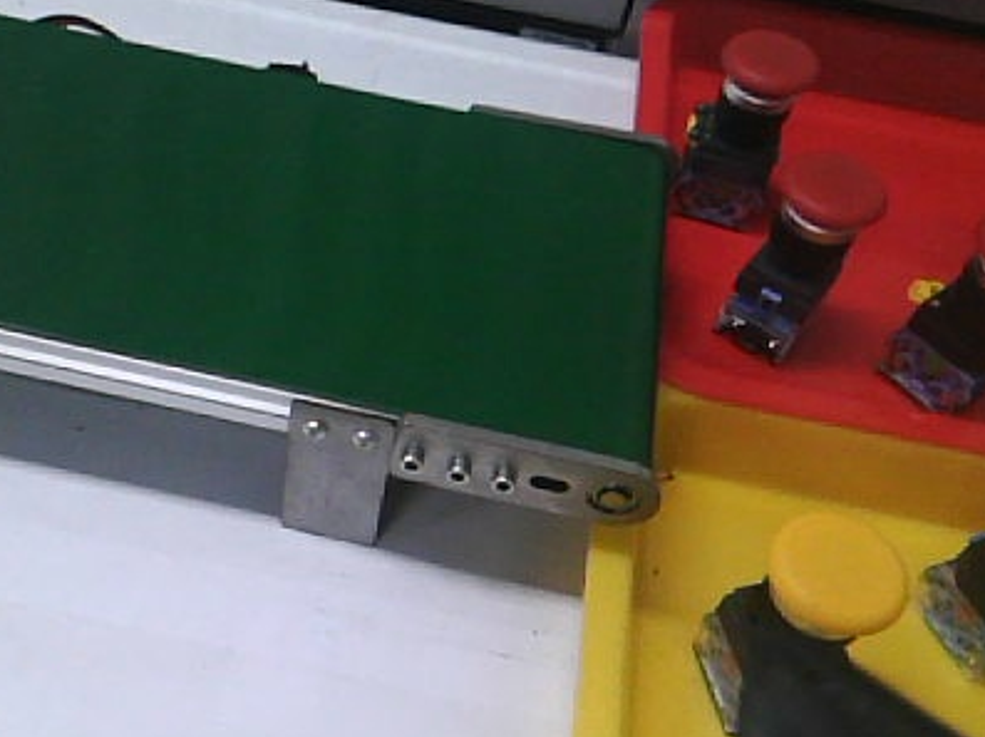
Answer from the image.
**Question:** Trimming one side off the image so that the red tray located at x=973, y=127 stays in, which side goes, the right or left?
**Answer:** left

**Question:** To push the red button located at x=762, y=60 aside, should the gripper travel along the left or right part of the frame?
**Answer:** right

